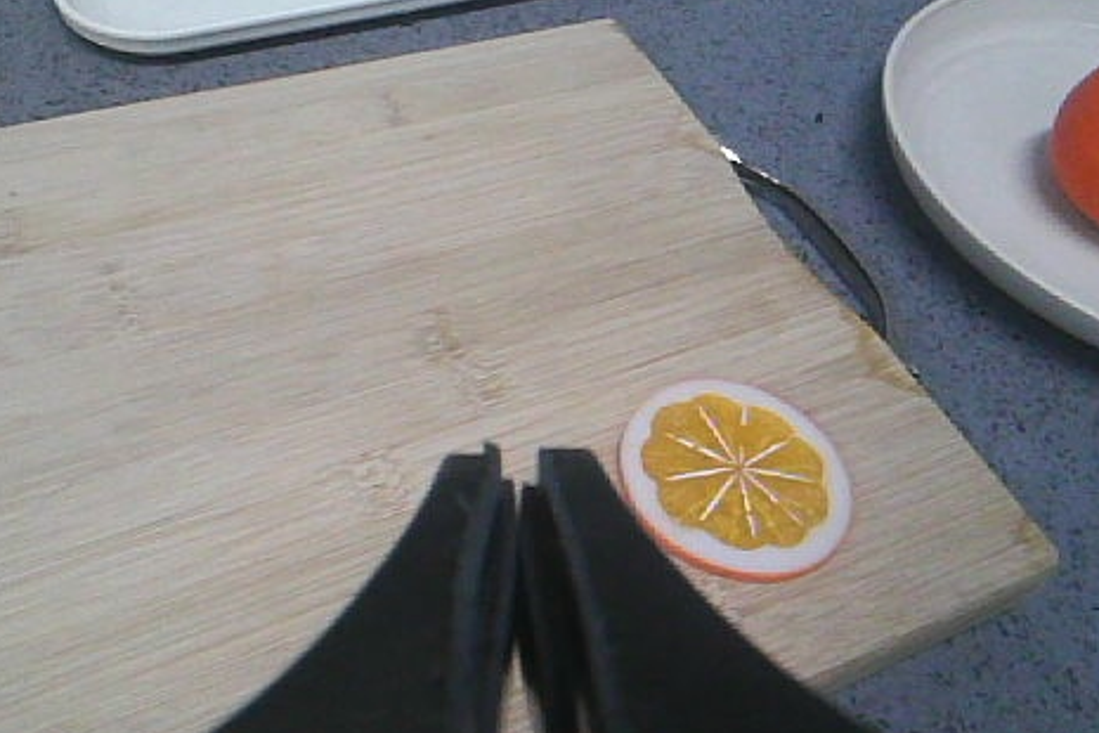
Q1. In a left-to-right mirrored copy of this picture, which half holds the part of the wooden cutting board near (119, 381): right or left?
A1. Right.

Q2. If the camera panned right, would the wooden cutting board near (119, 381)'s distance from the centre of the view grow?
A2. Yes.

